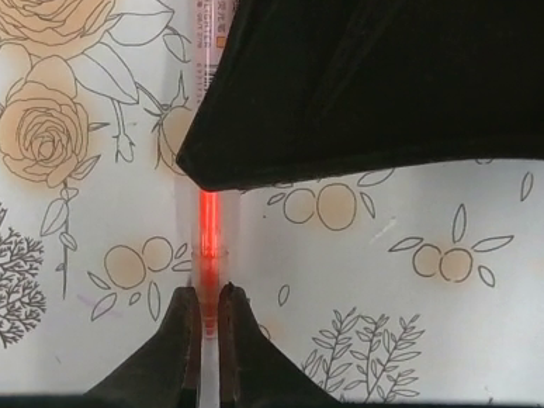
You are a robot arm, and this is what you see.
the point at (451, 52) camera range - 0.09 meters.
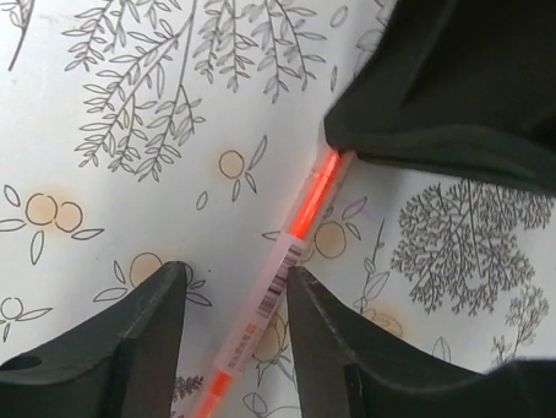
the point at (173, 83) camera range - 0.14 meters.
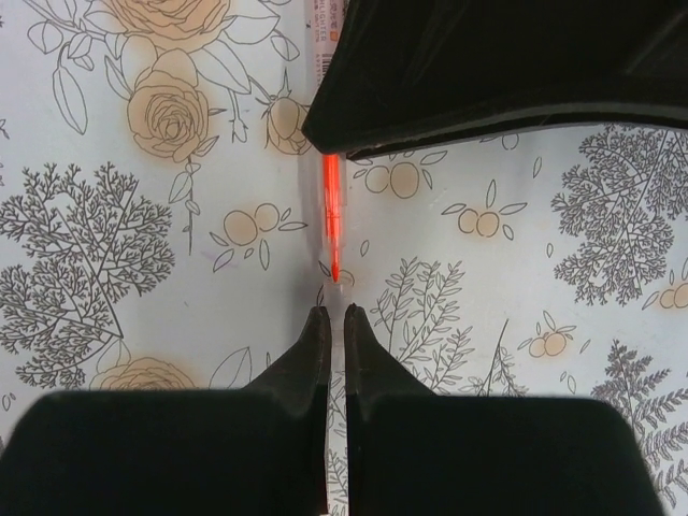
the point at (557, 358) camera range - 0.18 meters.
